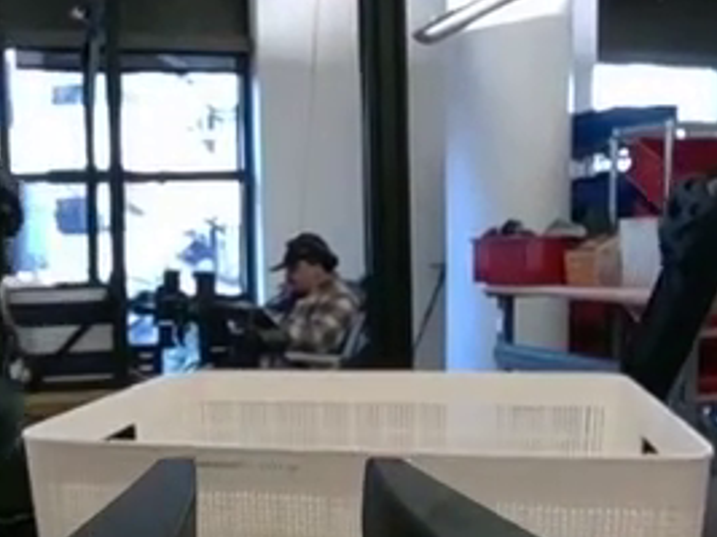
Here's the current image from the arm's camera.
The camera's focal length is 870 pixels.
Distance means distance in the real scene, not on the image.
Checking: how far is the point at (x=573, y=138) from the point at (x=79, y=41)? Approximately 2.36 metres
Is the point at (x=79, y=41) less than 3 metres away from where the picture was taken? No
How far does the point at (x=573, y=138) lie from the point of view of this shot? Approximately 4.25 metres
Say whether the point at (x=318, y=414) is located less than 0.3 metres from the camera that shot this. No
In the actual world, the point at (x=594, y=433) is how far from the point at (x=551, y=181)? Approximately 3.57 metres
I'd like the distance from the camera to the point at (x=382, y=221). Approximately 0.79 metres
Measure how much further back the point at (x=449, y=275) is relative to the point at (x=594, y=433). Approximately 3.48 metres
